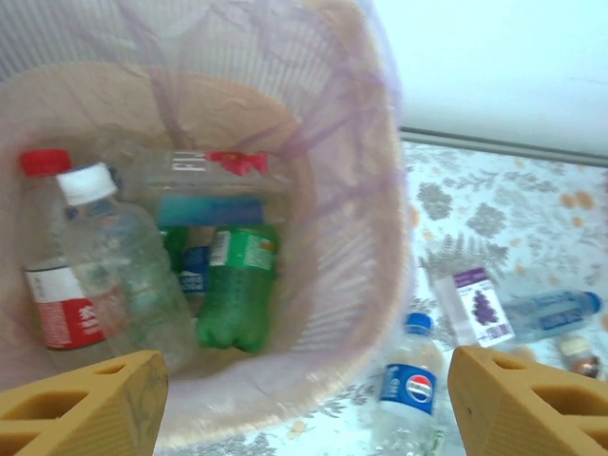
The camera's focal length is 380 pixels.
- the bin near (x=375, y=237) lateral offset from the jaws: right by 1.3 inches
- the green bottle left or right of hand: left
